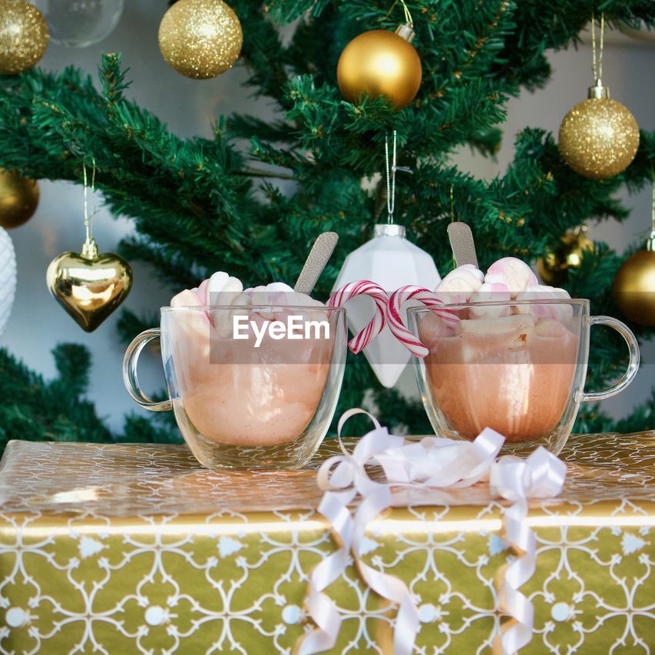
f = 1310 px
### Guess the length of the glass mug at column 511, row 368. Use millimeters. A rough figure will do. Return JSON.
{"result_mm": 118}

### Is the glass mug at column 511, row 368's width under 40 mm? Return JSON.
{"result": false}

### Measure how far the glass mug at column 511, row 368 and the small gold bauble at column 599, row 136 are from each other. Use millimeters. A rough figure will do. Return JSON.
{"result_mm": 267}

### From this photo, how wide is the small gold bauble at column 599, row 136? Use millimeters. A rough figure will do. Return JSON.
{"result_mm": 64}

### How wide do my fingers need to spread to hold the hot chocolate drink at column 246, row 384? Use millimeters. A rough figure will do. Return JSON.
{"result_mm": 77}

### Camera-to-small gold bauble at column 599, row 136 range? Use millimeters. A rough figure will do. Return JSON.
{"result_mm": 892}

